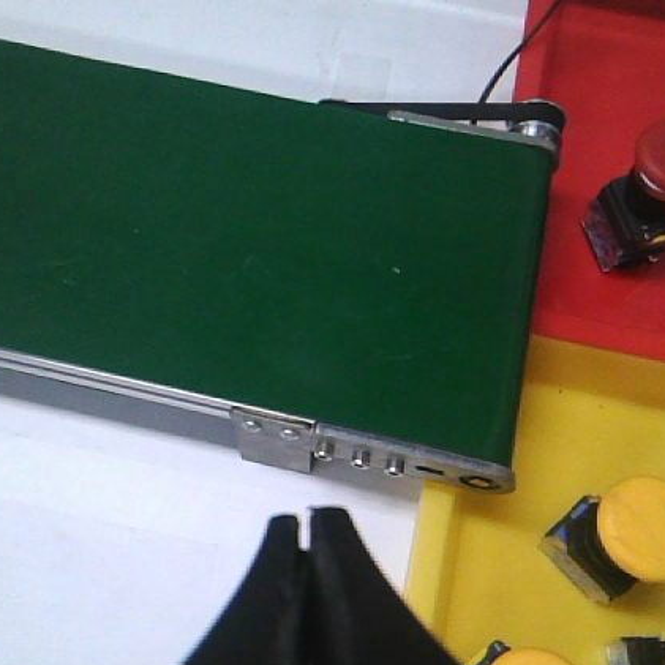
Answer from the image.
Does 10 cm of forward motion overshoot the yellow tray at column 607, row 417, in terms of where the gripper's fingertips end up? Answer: No.
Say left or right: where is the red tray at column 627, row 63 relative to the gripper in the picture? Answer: Right.
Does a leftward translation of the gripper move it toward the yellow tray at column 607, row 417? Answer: No.
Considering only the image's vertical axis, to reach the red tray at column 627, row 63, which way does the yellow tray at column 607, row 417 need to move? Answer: Up.
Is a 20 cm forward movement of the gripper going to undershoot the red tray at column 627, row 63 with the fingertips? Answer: Yes.
